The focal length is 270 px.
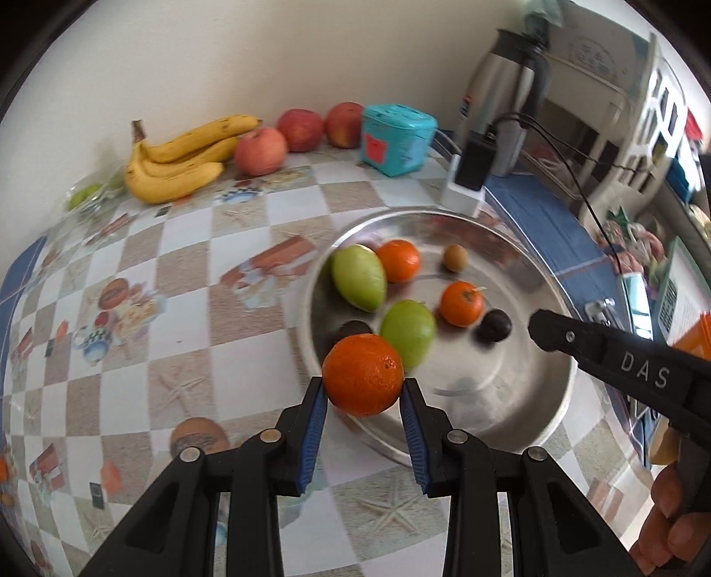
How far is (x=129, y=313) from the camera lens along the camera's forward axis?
203 millimetres

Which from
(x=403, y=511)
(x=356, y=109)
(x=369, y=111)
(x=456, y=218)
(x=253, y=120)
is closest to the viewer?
(x=403, y=511)

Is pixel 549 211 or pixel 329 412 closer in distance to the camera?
pixel 329 412

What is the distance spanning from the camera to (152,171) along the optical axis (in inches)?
10.86

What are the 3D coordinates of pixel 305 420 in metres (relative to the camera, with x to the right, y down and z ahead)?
(-0.018, 0.036, 0.084)

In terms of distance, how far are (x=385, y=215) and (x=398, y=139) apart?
13.1 centimetres

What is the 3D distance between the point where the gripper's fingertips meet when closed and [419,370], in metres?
0.084

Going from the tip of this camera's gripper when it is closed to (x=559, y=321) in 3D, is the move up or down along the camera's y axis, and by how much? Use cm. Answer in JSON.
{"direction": "up", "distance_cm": 3.0}

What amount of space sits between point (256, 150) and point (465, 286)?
0.292 metres

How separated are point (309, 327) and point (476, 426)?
0.467ft

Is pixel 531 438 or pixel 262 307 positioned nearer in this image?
pixel 531 438

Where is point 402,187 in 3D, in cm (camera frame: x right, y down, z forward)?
(5.5, -16.2, 32.5)

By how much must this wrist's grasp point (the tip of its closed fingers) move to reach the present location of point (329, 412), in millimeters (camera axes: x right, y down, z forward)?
(-21, 35, 50)

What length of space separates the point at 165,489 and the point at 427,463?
0.074 metres

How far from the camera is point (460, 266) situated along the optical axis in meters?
0.243

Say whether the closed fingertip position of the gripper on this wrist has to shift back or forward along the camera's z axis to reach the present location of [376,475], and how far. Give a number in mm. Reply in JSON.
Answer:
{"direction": "forward", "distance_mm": 29}

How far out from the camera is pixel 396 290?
23.8 centimetres

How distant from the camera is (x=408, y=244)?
0.737 ft

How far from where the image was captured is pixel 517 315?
0.763 feet

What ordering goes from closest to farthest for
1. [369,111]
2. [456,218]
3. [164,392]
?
[164,392] → [456,218] → [369,111]

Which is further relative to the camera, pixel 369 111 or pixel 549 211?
pixel 549 211

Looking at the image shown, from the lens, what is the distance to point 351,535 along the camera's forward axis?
135 millimetres

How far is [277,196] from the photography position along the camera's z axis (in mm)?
294

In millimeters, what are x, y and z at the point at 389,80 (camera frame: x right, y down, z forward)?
(53, -422, 360)

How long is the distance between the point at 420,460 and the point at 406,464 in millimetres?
73

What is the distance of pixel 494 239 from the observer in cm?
24.6

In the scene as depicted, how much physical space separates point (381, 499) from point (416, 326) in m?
0.121
